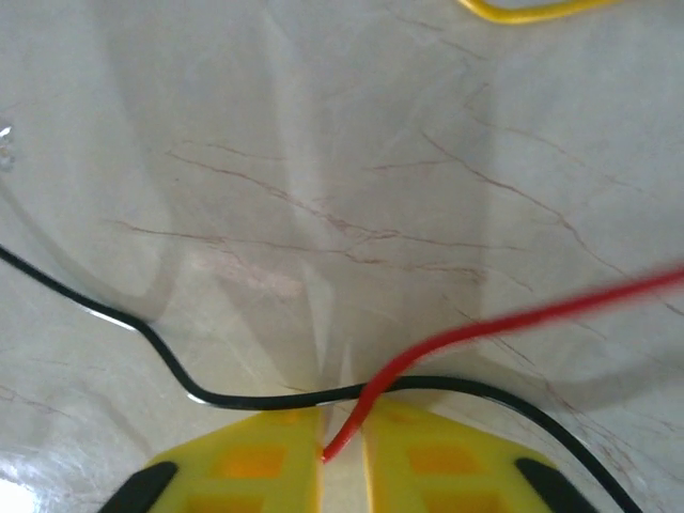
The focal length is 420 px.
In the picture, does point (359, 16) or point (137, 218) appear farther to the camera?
point (137, 218)

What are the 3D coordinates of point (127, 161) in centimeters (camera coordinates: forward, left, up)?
(8.8, 4.4, 2.0)

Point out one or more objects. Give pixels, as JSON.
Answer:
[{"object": "black cable", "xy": [160, 352]}, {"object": "red cable", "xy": [503, 322]}]

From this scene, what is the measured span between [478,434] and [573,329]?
0.084 ft

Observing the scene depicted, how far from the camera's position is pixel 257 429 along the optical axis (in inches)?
2.93

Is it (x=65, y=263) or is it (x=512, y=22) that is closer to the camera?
(x=512, y=22)

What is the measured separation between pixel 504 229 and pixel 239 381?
0.07 meters

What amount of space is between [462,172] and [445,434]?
0.147 feet

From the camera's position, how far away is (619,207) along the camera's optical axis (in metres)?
0.07

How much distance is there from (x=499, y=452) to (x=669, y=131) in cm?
5.5

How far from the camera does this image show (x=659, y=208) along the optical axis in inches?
2.60

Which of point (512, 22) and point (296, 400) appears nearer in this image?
point (512, 22)

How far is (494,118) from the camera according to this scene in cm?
6.8

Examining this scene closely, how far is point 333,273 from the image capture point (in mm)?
83

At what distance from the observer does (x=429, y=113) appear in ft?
0.23

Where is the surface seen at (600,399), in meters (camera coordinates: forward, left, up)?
(0.077, -0.049, -0.026)

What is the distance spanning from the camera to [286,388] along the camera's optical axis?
9.4cm

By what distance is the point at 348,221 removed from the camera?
8.0 cm
